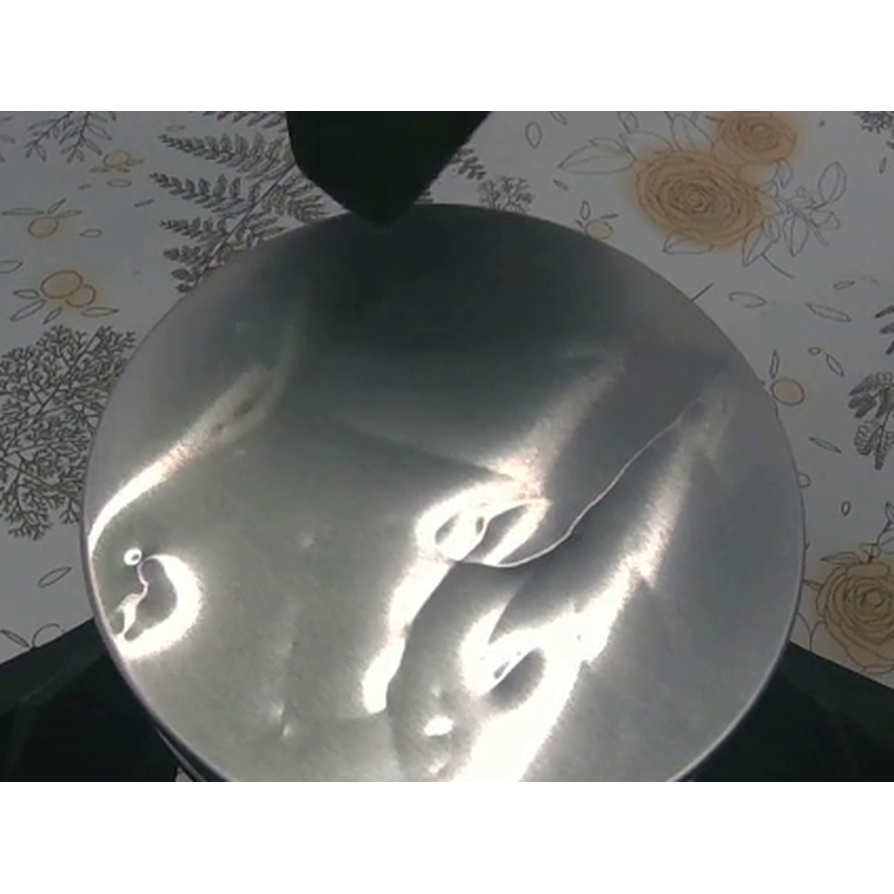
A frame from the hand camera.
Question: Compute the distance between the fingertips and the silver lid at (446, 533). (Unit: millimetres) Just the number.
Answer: 61

